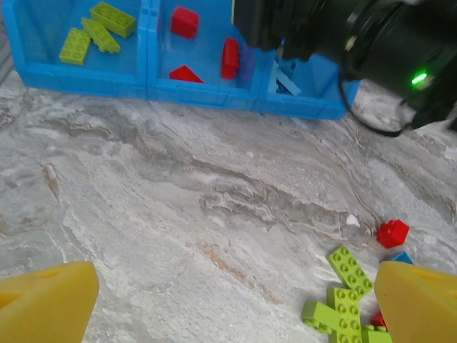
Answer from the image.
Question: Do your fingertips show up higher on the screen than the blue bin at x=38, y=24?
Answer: No

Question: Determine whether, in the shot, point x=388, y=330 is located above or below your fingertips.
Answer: Below

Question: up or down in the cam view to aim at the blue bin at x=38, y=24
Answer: Up

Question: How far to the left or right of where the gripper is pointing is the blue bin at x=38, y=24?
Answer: 25.4 cm left

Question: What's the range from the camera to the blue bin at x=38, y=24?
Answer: 35.7 cm

